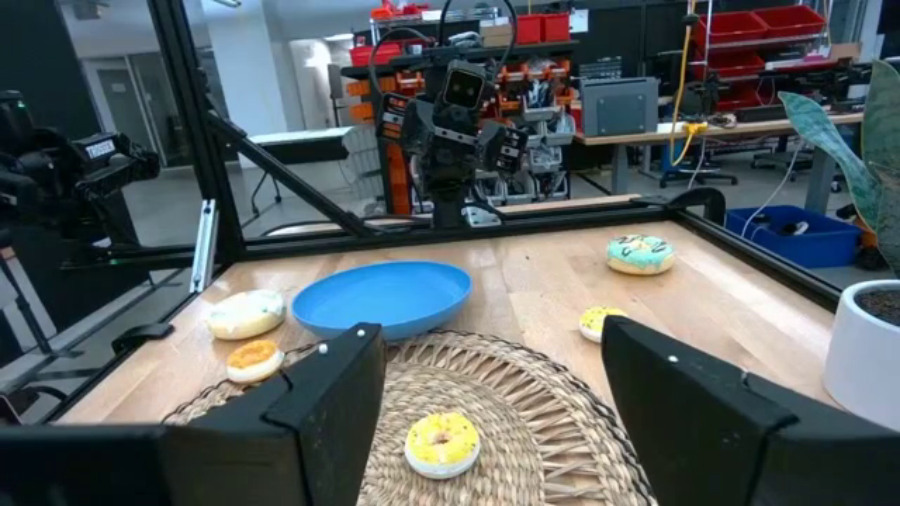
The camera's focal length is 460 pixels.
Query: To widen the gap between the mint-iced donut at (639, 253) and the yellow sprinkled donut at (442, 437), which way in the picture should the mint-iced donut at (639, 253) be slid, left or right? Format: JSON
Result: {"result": "right"}
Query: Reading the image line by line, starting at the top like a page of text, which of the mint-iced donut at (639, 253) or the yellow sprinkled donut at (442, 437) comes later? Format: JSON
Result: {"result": "the yellow sprinkled donut"}
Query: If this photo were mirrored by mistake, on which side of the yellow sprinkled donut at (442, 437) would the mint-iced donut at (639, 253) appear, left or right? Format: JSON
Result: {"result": "left"}
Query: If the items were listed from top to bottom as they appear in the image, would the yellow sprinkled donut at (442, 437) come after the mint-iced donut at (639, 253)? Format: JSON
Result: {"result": "yes"}
